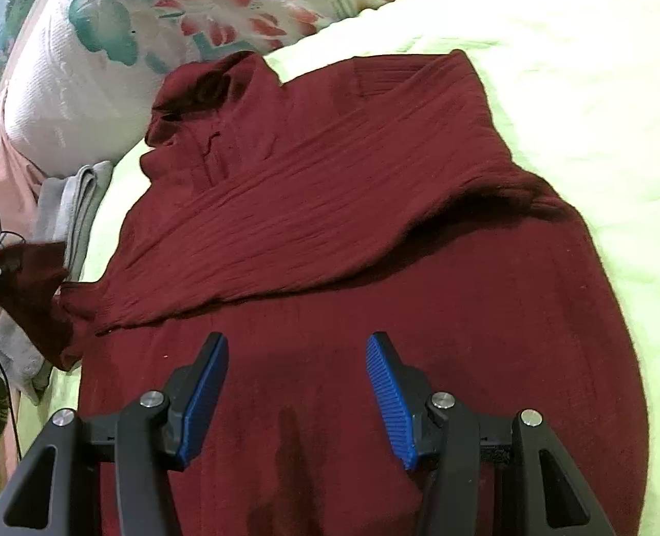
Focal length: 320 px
Of pixel [178, 31] and pixel [411, 1], the more distant from the viewpoint is pixel [178, 31].
A straight line from pixel [411, 1] to pixel [56, 399] would be 72.6 cm long.
Relative to the camera, pixel [237, 85] sits at a depth of 33.1 cm.
